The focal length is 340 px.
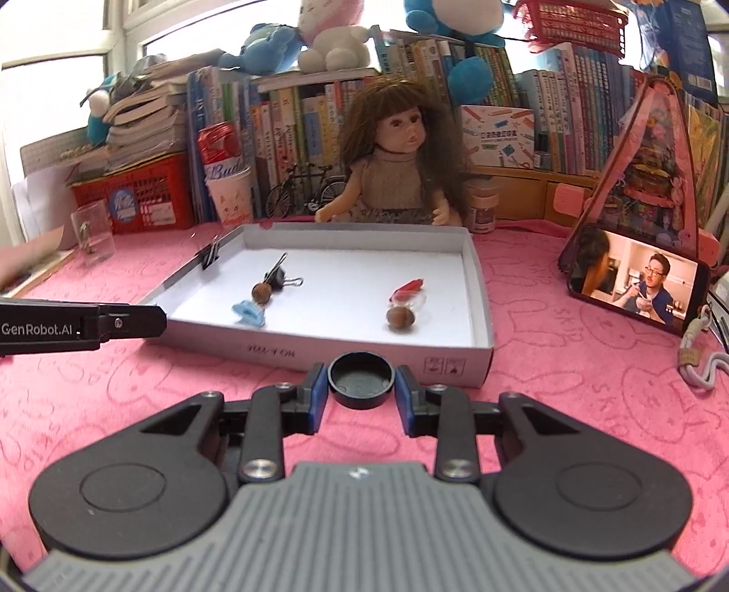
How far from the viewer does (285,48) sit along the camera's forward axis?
0.503 meters

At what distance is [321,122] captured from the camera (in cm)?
53.3

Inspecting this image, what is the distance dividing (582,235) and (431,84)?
14.01 inches

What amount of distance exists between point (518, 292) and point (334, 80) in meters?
0.432

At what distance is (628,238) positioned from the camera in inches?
10.55

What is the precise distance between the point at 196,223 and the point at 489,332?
0.591 m

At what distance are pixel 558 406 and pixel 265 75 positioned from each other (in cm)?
66.5

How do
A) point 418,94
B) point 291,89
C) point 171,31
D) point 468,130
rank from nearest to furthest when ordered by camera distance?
point 418,94 → point 468,130 → point 291,89 → point 171,31

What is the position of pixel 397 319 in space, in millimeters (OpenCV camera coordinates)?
(30, 24, 278)

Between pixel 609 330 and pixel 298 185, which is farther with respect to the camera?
pixel 298 185

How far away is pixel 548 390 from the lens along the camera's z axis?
0.682 ft

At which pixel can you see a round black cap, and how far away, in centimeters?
(361, 380), 14.5 centimeters

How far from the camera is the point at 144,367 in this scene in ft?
0.804

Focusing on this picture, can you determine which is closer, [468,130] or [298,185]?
[468,130]

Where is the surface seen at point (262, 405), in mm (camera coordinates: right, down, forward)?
(-26, 30, 83)

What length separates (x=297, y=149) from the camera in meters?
0.552

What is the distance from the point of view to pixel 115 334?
13.1 cm

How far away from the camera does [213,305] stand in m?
0.324
